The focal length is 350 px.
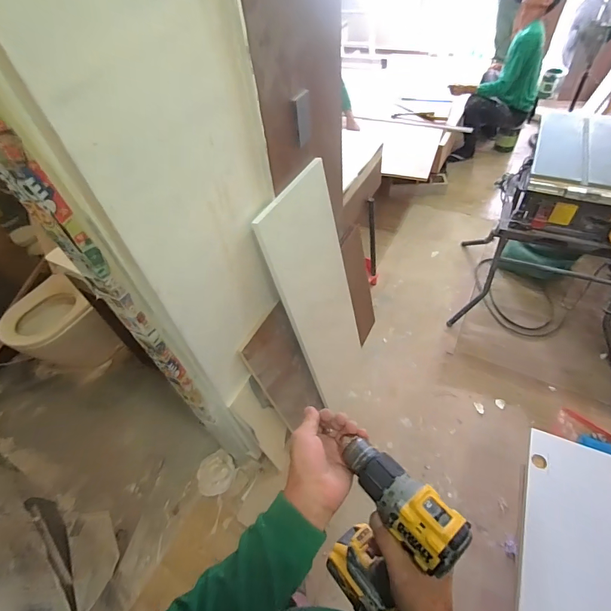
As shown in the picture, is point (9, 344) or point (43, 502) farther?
point (9, 344)

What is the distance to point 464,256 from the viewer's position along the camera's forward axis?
85.29 inches

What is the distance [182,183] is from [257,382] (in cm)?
71.1

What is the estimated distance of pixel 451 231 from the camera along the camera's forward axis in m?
2.373

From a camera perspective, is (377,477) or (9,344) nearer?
(377,477)

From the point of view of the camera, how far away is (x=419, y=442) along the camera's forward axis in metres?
1.534

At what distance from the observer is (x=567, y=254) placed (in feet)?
6.084

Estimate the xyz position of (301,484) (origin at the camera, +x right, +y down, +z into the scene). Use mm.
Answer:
(-5, 215, 424)

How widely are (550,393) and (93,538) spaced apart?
6.678ft

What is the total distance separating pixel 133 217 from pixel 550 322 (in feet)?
6.559

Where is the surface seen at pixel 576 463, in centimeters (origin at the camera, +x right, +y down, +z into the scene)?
(69.4, 40.3, 90.2)

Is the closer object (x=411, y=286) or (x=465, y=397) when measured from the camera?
(x=465, y=397)

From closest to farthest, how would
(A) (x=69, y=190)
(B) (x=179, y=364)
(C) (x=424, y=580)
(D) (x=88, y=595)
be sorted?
(C) (x=424, y=580), (A) (x=69, y=190), (B) (x=179, y=364), (D) (x=88, y=595)

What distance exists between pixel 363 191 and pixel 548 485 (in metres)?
1.232

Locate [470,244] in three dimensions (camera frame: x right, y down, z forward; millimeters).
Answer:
(985, -365, 2102)

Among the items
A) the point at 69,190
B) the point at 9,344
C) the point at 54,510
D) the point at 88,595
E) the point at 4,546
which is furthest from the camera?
the point at 9,344

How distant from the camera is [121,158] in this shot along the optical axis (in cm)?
55.2

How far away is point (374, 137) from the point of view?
7.610ft

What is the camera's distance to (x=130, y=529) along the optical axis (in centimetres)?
144.1

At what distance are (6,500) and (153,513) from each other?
514mm

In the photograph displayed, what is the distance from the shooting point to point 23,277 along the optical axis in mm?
1938

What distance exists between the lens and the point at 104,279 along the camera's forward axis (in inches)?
25.02

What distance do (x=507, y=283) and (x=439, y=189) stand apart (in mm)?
930
